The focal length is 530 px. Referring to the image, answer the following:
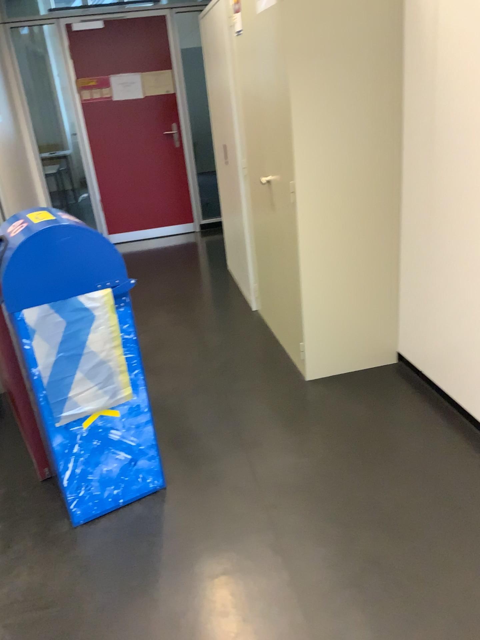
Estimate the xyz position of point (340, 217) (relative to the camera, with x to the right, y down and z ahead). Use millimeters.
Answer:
(463, -437, 2436)

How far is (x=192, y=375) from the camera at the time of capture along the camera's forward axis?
2.87 metres

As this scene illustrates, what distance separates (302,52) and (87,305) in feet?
4.36

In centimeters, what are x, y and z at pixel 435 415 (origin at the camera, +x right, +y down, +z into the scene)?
(86, 45, 234)

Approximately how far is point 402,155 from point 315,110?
46 centimetres

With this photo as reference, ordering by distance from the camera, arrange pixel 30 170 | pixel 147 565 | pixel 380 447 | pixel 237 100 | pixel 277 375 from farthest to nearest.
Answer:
pixel 30 170 → pixel 237 100 → pixel 277 375 → pixel 380 447 → pixel 147 565

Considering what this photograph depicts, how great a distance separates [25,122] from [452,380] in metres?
3.99

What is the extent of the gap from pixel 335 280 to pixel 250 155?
981 mm

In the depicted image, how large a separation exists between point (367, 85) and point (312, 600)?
6.41 ft

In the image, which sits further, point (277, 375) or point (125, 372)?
point (277, 375)

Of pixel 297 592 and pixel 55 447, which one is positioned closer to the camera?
pixel 297 592

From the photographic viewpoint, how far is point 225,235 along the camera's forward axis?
422 cm

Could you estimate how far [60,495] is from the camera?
82.6 inches

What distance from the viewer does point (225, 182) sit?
3.93 meters

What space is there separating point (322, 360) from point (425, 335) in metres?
0.51

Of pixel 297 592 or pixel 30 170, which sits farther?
pixel 30 170

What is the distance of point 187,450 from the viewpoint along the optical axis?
7.51ft

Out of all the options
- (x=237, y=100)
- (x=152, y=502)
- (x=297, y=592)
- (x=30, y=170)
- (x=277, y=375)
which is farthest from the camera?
(x=30, y=170)

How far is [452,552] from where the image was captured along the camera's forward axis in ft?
5.44

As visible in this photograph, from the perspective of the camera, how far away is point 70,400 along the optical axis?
1779 mm

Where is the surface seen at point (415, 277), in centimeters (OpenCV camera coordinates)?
(81, -16, 246)

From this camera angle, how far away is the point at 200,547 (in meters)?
1.78

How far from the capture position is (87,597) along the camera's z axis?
1.64 metres
